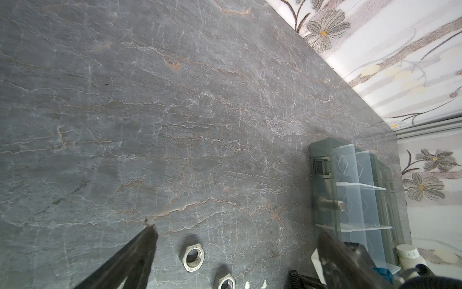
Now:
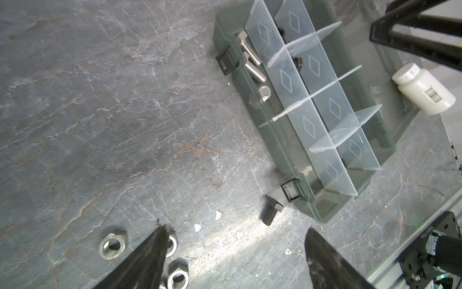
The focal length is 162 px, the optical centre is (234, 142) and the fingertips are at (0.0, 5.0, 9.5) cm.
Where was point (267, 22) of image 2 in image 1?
[351, 162]
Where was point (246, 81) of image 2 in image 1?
[327, 188]
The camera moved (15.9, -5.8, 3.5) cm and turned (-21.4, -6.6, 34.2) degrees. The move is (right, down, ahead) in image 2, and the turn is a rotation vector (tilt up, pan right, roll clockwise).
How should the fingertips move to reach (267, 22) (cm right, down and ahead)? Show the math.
Same point in image 1: (351, 162)
Lens distortion: small
With the camera's turn undone = (351, 162) rotated by (21.4, 6.6, -34.2) degrees = (366, 10)
Shift in x = 366 - 267 = 99 px
Pixels from centre = 366 - 234 = 132 px
Depth = (focal length * move right - pixels from centre * move ahead) / shift = (162 * 15.9 - 132 * 3.5) / 99 = (2575.8 - 462) / 99 = 2113.8 / 99 = 21.4 cm
Right of the camera ~ 4.4 cm
Down from the camera ~ -14.9 cm
From the fingertips = (right, down, depth) - fingertips = (4.4, -14.9, 21.4) - (0.0, 5.0, 9.5) = (4.4, -19.9, 11.9) cm
Between the fingers? no
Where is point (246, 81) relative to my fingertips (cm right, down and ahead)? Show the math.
Same point in image 1: (327, 188)
Lens distortion: small
With the camera's turn undone = (327, 188) rotated by (21.4, 6.6, -34.2) degrees = (349, 58)
Shift in x = 349 - 246 = 103 px
Pixels from centre = 349 - 234 = 115 px
Depth = (focal length * move right - pixels from centre * move ahead) / shift = (162 * 15.9 - 115 * 3.5) / 103 = (2575.8 - 402.5) / 103 = 2173.3 / 103 = 21.1 cm
Right of the camera ~ 1.5 cm
Down from the camera ~ -7.6 cm
From the fingertips = (right, down, depth) - fingertips = (1.5, -7.6, 21.1) - (0.0, 5.0, 9.5) = (1.5, -12.6, 11.6) cm
Between the fingers? no
